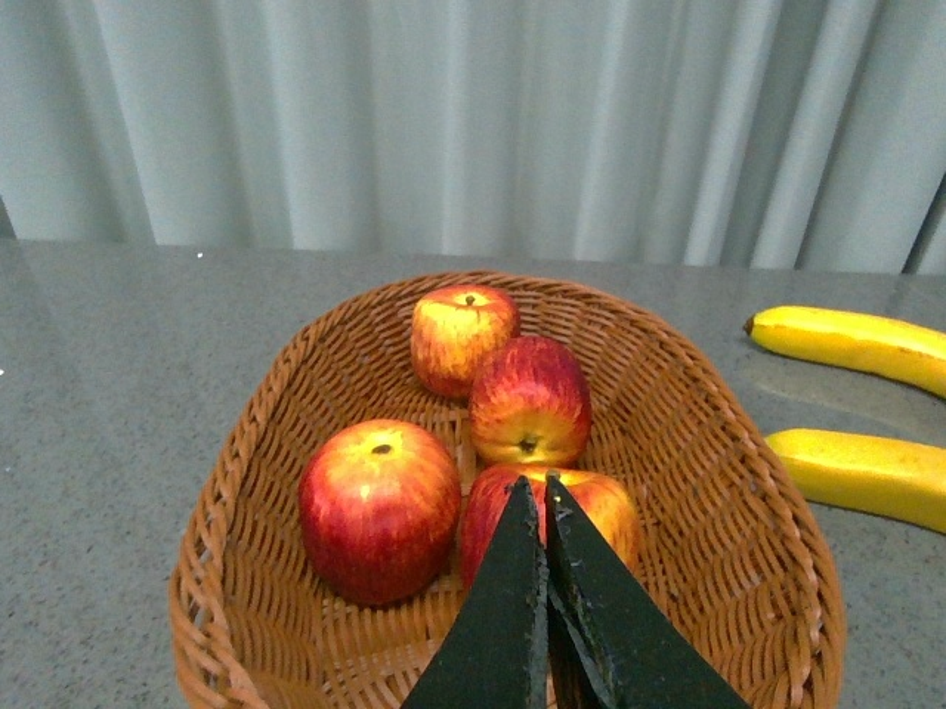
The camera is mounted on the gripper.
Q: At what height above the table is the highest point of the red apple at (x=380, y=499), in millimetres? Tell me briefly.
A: Its top is 77 millimetres up.
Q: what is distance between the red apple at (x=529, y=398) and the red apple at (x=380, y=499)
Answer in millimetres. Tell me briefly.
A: About 97 millimetres, straight-line.
